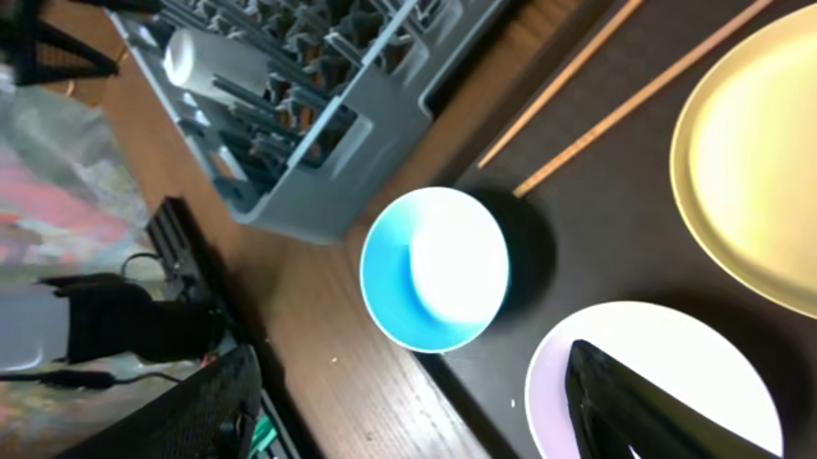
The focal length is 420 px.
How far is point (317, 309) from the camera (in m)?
0.41
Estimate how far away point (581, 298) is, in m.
0.29
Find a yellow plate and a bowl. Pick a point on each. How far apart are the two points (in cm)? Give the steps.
Yellow plate: pixel (744, 140), depth: about 25.3 cm
Bowl: pixel (435, 265), depth: about 34.5 cm
Offset in the image plane: about 20.3 cm
Depth offset = 34.5 - 25.3 = 9.2 cm
Distance = sqrt(offset in the image plane^2 + depth offset^2) = sqrt(20.3^2 + 9.2^2) = 22.3 cm
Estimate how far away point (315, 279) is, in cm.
41.6
